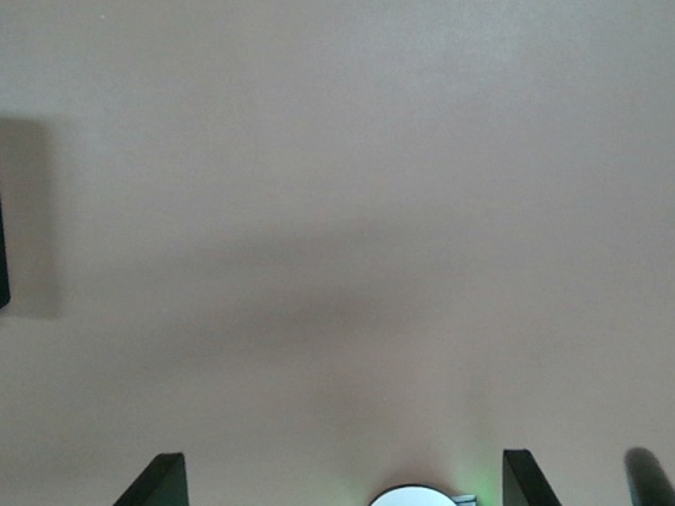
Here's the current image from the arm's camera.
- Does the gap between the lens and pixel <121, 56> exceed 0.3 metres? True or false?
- True
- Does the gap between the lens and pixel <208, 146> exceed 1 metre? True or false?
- False
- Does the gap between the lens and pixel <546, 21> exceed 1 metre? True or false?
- False
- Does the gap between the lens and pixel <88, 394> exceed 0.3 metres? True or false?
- True
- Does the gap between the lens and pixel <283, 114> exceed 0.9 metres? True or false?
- False
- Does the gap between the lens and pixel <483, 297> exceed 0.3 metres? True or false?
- True
